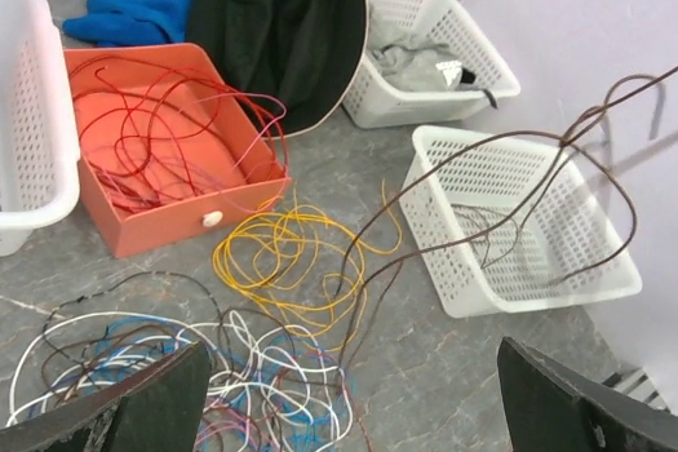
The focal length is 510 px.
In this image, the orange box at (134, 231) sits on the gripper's left.
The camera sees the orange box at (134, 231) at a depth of 439 millimeters.
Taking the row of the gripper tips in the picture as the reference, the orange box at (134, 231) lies above it.
